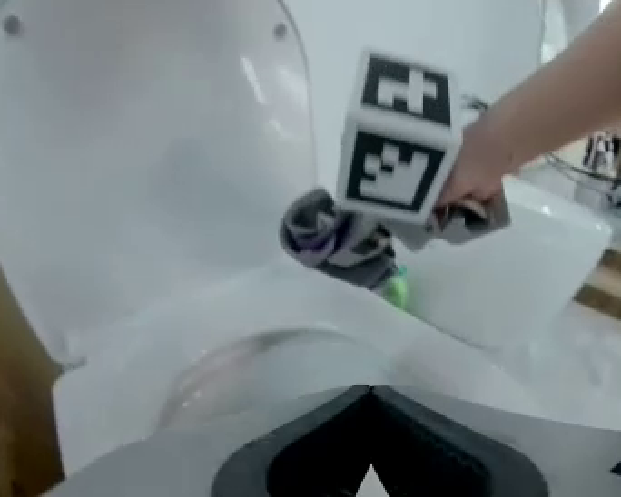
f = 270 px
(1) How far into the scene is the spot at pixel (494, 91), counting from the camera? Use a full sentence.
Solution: The camera is separated from the spot at pixel (494, 91) by 1.193 m.
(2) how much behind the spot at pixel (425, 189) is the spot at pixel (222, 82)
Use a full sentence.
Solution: Along the optical axis, the spot at pixel (222, 82) is offset behind the spot at pixel (425, 189) by 0.111 m.
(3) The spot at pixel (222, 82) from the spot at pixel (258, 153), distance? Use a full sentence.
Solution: The spot at pixel (222, 82) and the spot at pixel (258, 153) sit about 0.088 m from each other.
